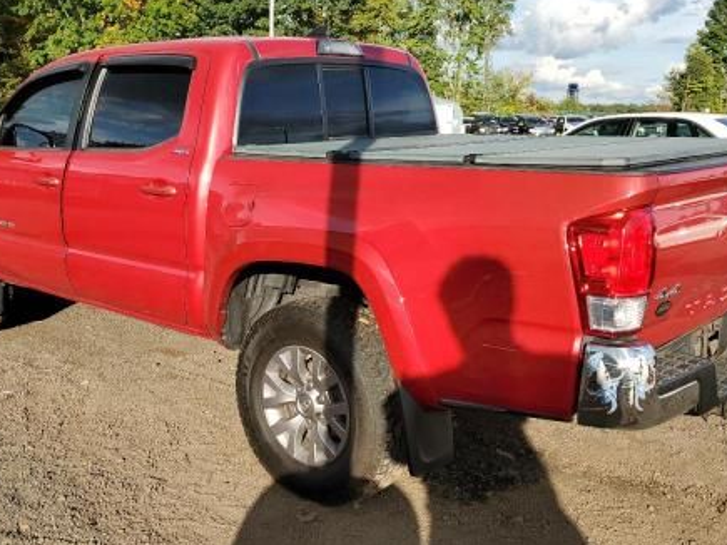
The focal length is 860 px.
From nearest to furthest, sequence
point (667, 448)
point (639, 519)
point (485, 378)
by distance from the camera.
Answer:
point (485, 378)
point (639, 519)
point (667, 448)

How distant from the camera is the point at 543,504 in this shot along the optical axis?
3.73 m

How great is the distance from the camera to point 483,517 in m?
3.58

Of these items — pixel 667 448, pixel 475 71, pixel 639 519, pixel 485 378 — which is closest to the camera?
pixel 485 378

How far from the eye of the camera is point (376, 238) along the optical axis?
3129 millimetres

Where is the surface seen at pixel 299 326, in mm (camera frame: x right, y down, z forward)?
(-259, 220, 3475)

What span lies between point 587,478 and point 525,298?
1.56 meters

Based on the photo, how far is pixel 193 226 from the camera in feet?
12.5

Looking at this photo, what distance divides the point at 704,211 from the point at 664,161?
0.29 m

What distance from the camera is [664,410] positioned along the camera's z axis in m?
2.87

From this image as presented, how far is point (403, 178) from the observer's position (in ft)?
9.98

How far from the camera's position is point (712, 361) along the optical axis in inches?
127

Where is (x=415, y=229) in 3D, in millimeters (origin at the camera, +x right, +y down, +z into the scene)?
(178, -149, 3012)

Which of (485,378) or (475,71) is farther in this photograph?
(475,71)

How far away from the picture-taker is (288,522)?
3493 millimetres

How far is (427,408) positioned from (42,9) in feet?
160

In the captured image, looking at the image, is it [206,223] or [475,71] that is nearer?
[206,223]

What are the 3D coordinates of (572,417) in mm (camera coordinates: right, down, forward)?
(667, 464, 2817)

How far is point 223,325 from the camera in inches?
156

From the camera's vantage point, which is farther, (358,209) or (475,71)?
(475,71)

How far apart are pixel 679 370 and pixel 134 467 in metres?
2.39

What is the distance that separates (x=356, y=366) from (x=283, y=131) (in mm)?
1400

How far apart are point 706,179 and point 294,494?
205 centimetres
